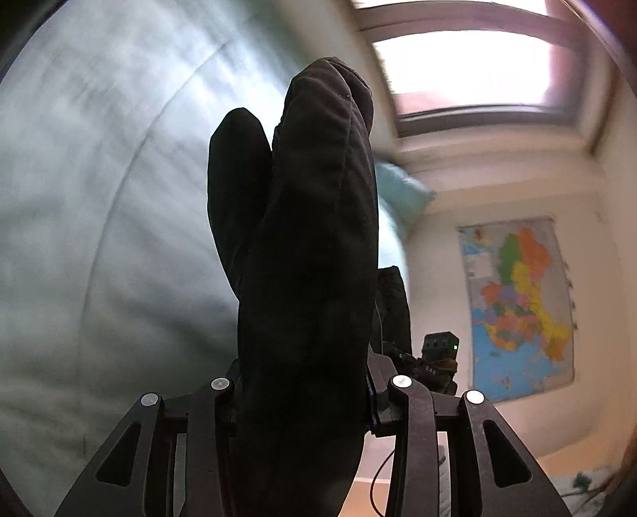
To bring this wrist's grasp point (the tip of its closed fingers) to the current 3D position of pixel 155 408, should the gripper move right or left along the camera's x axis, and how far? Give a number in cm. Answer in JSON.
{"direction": "left", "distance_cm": 4.7}

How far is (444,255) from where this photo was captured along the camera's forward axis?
114.9cm

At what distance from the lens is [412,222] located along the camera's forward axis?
1182 mm

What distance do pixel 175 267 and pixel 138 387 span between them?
145mm

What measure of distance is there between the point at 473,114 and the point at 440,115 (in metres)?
0.187

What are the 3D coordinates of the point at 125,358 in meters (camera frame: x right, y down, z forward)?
(-0.184, 0.085, 0.176)

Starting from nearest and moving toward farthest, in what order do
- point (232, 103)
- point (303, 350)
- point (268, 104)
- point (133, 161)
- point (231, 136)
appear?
1. point (303, 350)
2. point (231, 136)
3. point (133, 161)
4. point (232, 103)
5. point (268, 104)

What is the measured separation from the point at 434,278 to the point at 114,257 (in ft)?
4.130

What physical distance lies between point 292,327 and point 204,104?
0.425 meters

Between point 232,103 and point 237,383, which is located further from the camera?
point 232,103

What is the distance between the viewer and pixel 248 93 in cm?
41.7

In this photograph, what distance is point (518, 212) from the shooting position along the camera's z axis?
1000 millimetres

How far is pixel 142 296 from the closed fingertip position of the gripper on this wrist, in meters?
0.195

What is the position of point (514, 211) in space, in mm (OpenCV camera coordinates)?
(1122, -337, 1011)

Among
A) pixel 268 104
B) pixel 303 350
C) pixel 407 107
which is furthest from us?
pixel 407 107

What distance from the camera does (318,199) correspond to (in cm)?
7.5

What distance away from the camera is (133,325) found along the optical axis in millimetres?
194

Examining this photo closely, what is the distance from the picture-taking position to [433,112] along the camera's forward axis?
3.093ft

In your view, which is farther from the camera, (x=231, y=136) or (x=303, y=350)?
(x=231, y=136)

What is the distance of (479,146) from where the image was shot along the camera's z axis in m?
0.940

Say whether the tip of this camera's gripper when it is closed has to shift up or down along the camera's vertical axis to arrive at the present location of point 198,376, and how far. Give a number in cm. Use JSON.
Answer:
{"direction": "down", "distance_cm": 9.4}

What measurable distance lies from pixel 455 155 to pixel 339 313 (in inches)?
53.56

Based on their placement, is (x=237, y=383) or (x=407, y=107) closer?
(x=237, y=383)

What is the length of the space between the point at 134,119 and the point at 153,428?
342mm

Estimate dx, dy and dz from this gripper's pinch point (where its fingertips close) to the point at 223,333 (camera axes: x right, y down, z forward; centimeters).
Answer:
(-12.4, 5.0, 18.2)

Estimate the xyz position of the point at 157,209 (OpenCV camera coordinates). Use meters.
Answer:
(-0.185, -0.073, 0.241)

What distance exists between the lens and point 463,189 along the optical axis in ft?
3.350
